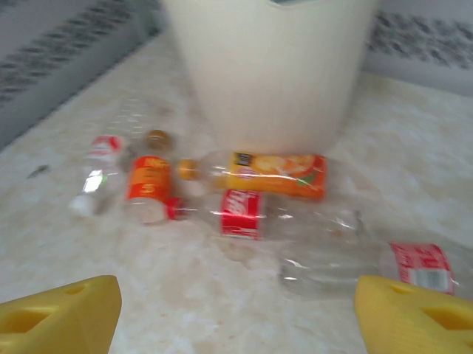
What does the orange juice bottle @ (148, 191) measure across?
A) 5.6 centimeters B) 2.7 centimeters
A)

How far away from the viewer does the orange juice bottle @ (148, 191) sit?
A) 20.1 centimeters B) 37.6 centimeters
B)

